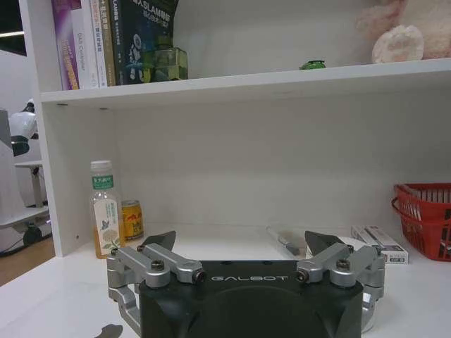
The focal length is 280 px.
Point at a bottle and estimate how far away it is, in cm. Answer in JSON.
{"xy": [105, 220], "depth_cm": 56.3}
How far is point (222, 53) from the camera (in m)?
0.69
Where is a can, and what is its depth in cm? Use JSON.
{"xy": [132, 220], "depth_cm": 65.2}
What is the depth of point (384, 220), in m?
0.66
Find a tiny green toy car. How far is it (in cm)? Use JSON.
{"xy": [312, 65], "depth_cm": 46.9}
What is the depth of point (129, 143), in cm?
77.1
